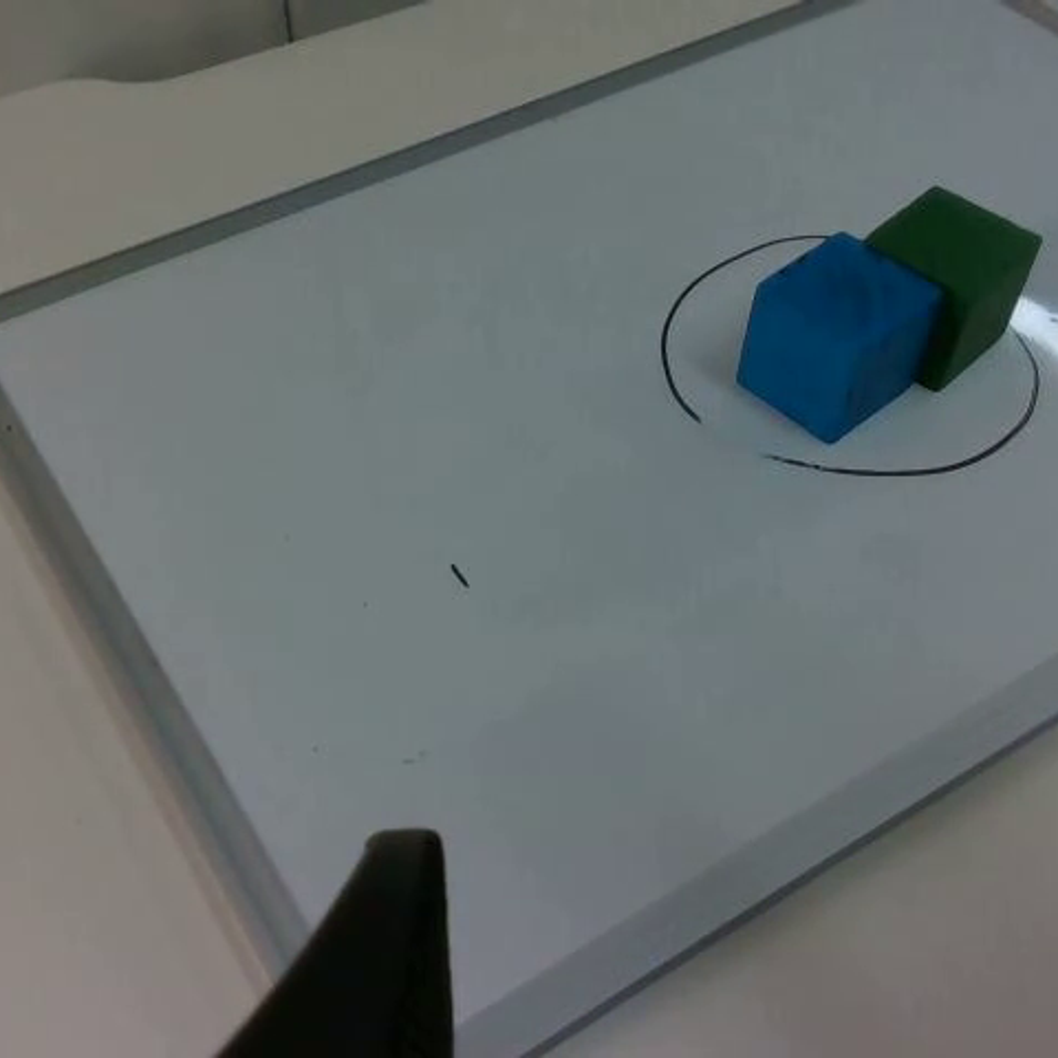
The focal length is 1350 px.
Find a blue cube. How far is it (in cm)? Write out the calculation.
Pixel: (838, 320)
Edge pixels: (787, 415), (880, 257)
Apparent span = sqrt((880 - 787)**2 + (415 - 257)**2) = 183 px
True span ~ 6.7 cm
Depth = focal length * true span / apparent span = 1350 * 6.7 / 183 = 49.4 cm
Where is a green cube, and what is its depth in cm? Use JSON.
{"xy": [977, 254], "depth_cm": 51.3}
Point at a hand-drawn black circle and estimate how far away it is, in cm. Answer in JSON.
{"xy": [785, 461], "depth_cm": 51.8}
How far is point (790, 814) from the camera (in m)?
0.422
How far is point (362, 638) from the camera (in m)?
0.466
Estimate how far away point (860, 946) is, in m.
0.396
